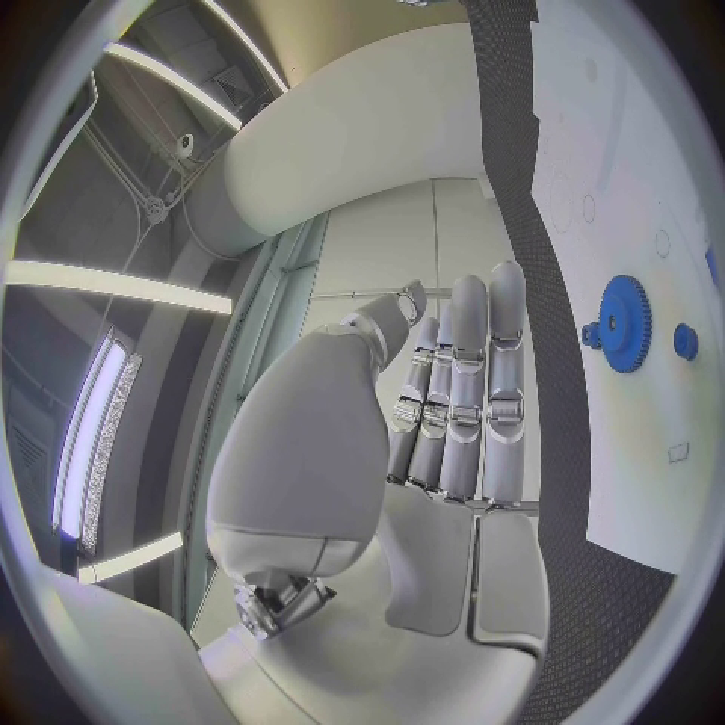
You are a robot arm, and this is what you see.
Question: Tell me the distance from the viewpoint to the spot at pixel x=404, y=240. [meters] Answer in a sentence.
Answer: Along the camera's viewing axis, the spot at pixel x=404, y=240 is 1.29 meters out.

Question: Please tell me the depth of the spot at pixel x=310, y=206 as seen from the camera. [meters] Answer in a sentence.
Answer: Along the camera's viewing axis, the spot at pixel x=310, y=206 is 1.24 meters out.

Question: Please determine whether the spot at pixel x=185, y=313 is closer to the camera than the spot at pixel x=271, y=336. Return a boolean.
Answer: True

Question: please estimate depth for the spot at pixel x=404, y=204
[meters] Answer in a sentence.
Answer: Along the camera's viewing axis, the spot at pixel x=404, y=204 is 1.39 meters out.

